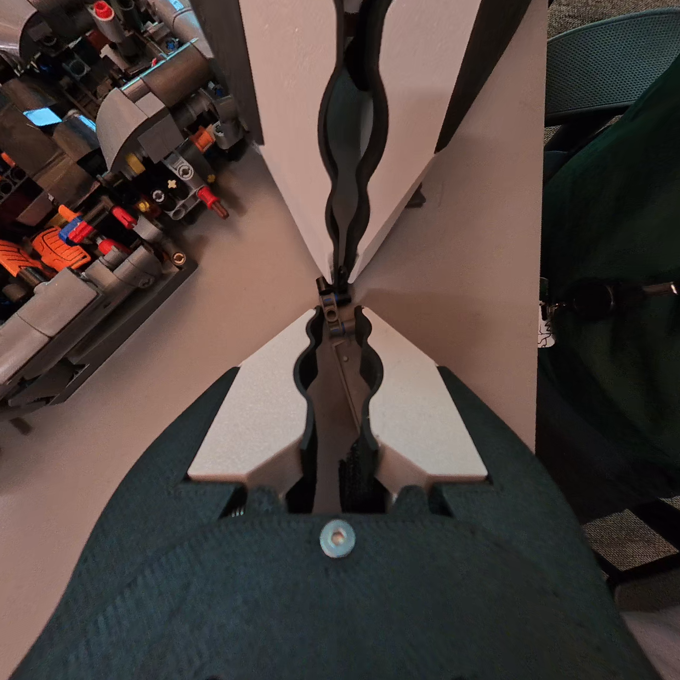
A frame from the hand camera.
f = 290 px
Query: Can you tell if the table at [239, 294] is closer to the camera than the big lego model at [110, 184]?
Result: No.
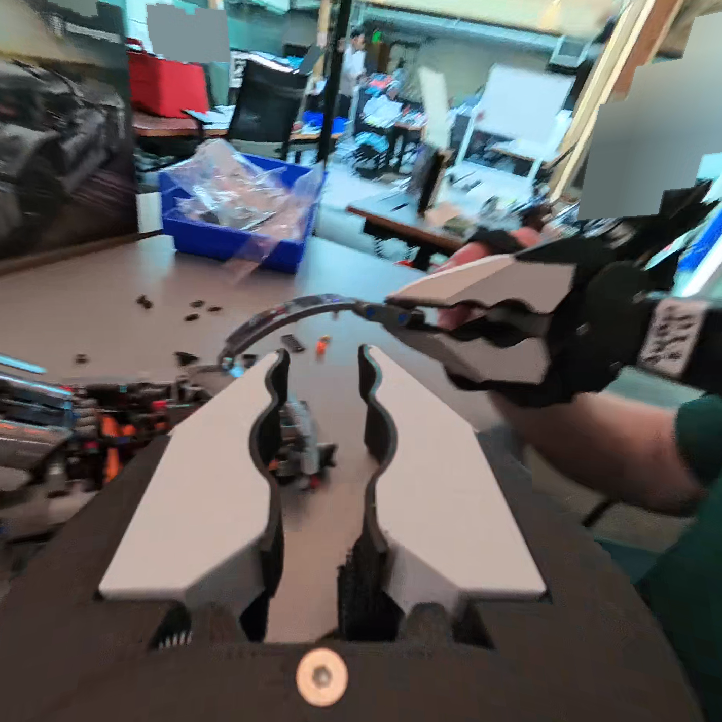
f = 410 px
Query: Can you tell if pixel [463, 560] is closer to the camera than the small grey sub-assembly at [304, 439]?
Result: Yes.
